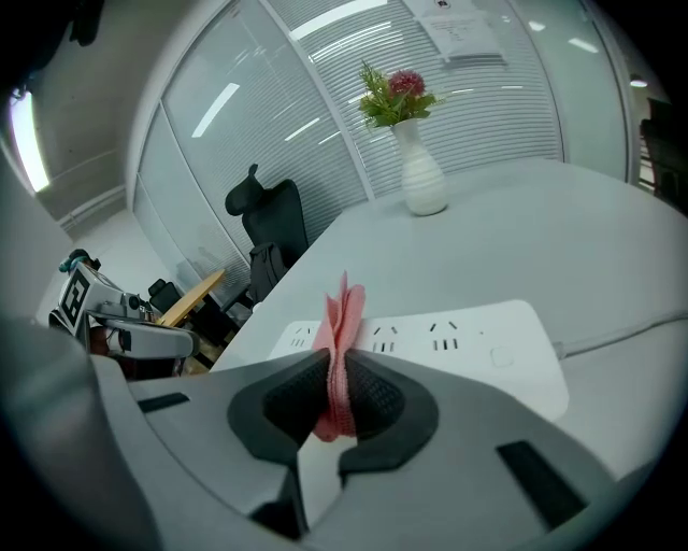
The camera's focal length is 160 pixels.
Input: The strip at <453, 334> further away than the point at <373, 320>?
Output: Nope
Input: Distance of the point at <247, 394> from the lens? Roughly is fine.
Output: Around 0.04 m
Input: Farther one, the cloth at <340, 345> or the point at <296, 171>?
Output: The point at <296, 171>
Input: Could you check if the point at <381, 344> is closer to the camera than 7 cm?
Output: Nope
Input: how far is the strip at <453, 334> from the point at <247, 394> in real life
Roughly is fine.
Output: Around 0.12 m
